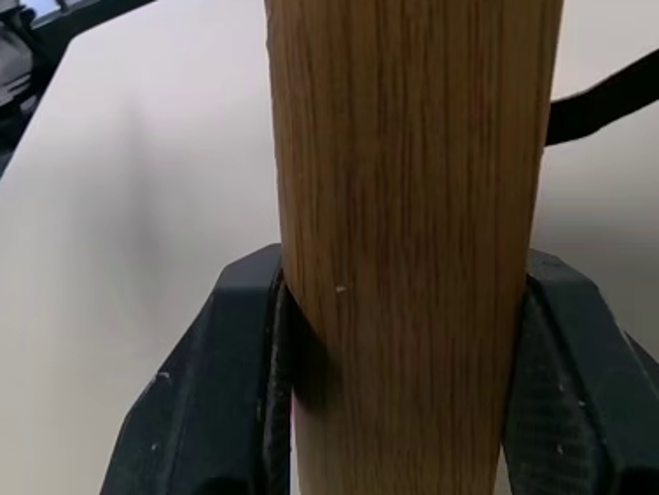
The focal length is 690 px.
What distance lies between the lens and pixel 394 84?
6.8 centimetres

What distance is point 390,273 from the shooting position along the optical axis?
7.5 centimetres

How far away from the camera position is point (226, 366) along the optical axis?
6.7 cm

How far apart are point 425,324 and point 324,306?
1.2 centimetres

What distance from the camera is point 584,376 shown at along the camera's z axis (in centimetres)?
6.6

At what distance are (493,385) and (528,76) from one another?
3.7cm

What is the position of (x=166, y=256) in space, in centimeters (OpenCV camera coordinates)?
(-5.8, 0.3, 24.8)

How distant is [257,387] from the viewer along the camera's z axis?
6.5 centimetres

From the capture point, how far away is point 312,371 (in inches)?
3.28

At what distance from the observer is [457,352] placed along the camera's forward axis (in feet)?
0.262

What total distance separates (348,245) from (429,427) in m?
0.027

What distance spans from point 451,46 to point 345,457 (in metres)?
0.053

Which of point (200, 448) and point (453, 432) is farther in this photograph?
point (453, 432)

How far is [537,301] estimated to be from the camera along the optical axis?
0.076 meters

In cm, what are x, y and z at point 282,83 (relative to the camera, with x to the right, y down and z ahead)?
(-0.5, -1.7, 7.0)

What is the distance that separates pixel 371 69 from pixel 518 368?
0.039m

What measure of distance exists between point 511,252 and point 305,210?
2.2 centimetres

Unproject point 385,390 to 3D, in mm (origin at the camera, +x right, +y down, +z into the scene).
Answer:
(7, 17, 83)

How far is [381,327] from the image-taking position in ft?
0.258
